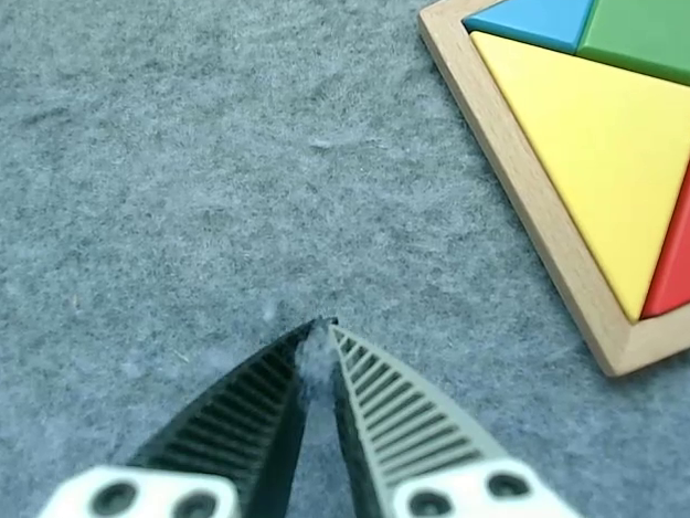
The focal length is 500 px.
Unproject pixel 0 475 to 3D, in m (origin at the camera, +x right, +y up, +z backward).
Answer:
(-0.108, -0.068, -0.155)

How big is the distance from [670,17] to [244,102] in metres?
0.136

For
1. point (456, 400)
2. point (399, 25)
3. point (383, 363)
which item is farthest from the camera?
point (399, 25)

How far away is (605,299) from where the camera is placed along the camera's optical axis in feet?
0.443

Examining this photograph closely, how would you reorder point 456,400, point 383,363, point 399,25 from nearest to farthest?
1. point 383,363
2. point 456,400
3. point 399,25

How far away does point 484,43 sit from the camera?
0.155 meters

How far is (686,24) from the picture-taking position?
0.148 metres

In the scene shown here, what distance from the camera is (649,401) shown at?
0.134 m

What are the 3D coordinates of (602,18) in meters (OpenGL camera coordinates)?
(0.078, 0.073, -0.151)

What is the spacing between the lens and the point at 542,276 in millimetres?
147

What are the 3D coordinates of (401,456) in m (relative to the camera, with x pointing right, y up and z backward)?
(0.009, -0.033, -0.084)

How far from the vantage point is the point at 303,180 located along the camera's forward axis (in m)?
0.163

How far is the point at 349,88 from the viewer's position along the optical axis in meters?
0.168

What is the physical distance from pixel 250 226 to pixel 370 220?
0.039 metres

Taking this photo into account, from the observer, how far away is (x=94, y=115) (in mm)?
180

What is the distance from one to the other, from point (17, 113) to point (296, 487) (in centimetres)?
16.6

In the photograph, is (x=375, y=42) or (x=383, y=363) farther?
(x=375, y=42)

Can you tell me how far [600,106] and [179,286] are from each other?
0.141 m

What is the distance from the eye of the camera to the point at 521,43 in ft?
0.508

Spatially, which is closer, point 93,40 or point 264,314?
point 264,314

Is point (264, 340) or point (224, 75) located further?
point (224, 75)

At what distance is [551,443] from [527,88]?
103 millimetres

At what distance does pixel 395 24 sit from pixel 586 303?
4.31 inches
